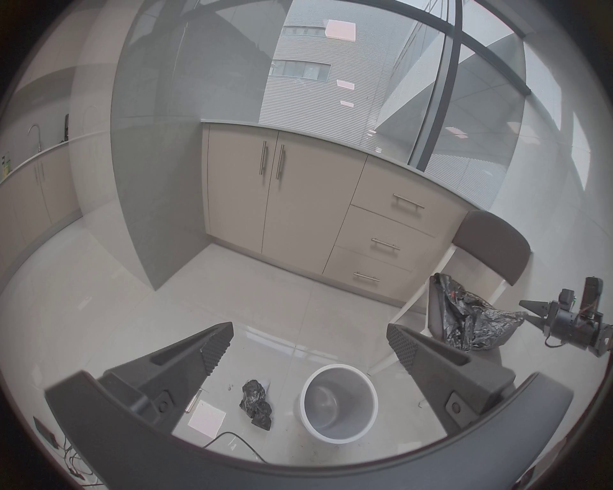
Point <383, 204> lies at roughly 0.651 meters from the camera.
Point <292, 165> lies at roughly 0.656 meters from the camera.
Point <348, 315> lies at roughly 0.878 meters from the camera.
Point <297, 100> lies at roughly 0.922 meters from the camera.
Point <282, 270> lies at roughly 1.055 meters from the camera.
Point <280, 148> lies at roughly 0.622 meters from the camera.
